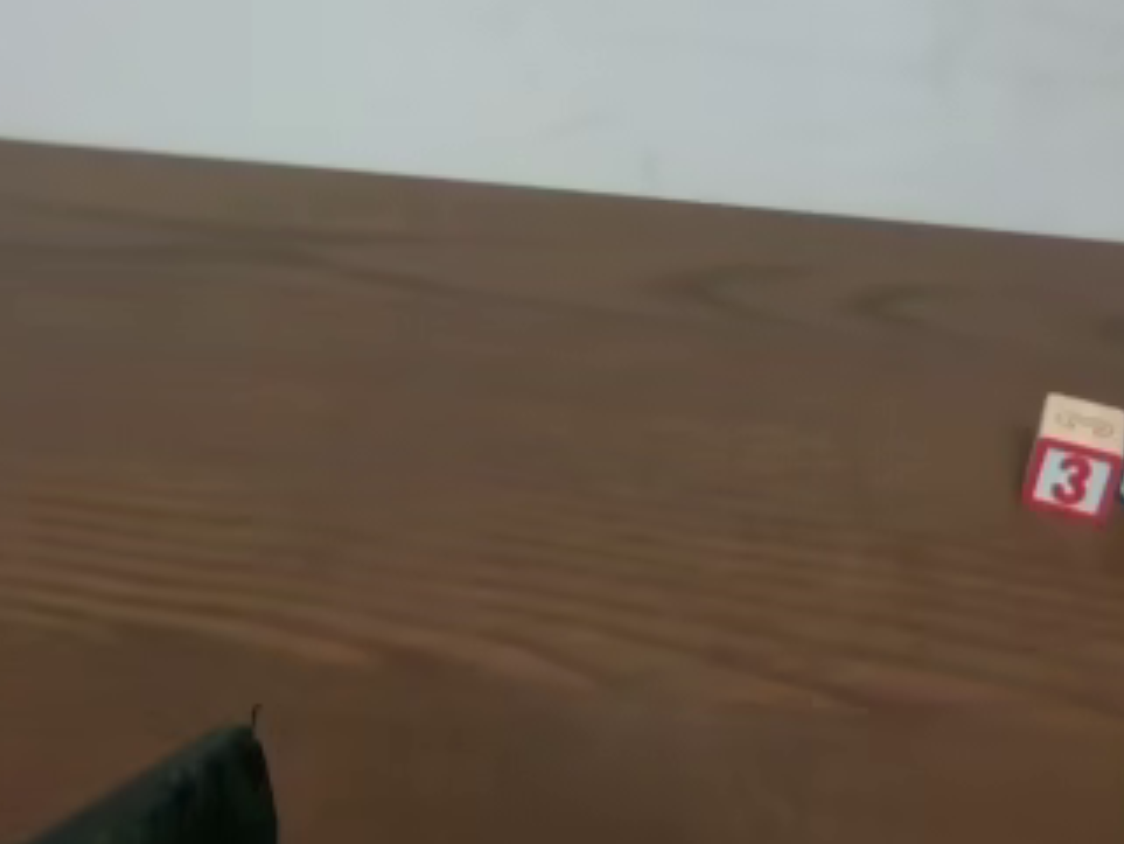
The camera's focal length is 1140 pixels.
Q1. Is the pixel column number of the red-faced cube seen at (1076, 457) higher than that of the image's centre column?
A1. yes

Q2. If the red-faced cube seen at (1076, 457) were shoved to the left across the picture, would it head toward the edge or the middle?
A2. the middle

